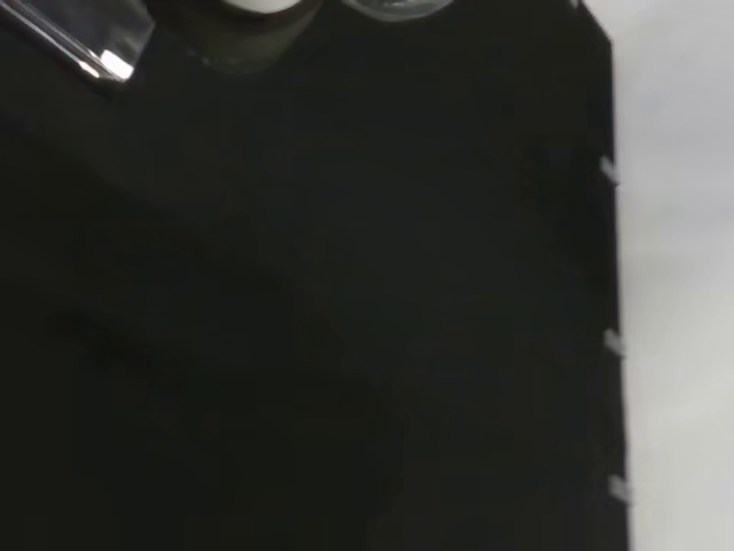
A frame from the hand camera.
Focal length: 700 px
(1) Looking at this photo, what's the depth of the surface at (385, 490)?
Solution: 48.9 centimetres
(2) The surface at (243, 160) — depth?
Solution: 46.6 centimetres
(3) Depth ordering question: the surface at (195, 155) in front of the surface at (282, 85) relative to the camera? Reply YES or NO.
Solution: YES
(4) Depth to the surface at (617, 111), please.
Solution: 101.7 centimetres
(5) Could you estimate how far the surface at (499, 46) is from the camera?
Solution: 79.5 centimetres
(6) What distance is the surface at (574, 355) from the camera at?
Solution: 74.8 centimetres
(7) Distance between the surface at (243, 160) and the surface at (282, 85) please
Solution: 7.9 centimetres
